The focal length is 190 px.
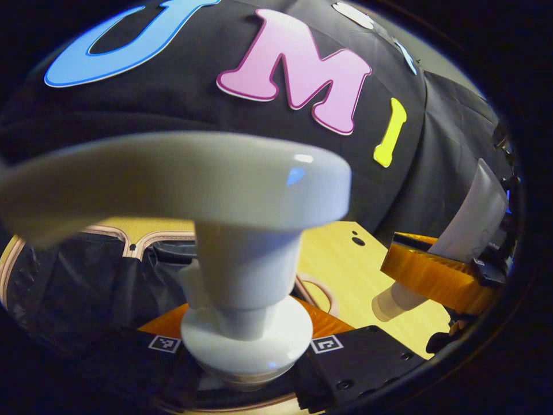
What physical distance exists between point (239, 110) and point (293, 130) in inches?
5.05

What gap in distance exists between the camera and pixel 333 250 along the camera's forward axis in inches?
20.71

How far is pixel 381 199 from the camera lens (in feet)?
2.466

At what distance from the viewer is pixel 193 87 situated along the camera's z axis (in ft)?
0.732

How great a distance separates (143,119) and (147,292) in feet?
1.006

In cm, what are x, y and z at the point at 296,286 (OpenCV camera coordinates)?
(3.2, 12.8, 24.5)

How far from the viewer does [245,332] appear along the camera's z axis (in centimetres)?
6.3

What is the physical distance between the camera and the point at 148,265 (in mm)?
215

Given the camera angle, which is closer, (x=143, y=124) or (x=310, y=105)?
(x=143, y=124)

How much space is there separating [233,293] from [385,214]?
3.303 ft

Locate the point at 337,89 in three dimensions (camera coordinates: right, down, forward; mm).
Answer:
(155, -312, 336)

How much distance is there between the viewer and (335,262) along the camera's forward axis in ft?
1.562

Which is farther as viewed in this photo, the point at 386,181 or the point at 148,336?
the point at 386,181

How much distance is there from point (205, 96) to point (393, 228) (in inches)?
39.85

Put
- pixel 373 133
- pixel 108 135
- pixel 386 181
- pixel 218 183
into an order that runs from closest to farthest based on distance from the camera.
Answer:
pixel 218 183 → pixel 108 135 → pixel 373 133 → pixel 386 181

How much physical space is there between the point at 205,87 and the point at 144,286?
35.6 cm

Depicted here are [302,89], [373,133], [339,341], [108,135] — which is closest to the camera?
[339,341]

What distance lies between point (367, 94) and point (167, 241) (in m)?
0.618

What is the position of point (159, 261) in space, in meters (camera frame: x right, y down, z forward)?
(-0.186, 0.100, 0.248)

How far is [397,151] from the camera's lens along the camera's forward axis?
1.987 feet

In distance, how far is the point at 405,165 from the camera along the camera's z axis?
0.692 meters

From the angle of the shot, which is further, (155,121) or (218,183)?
(155,121)

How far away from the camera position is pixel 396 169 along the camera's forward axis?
671 mm
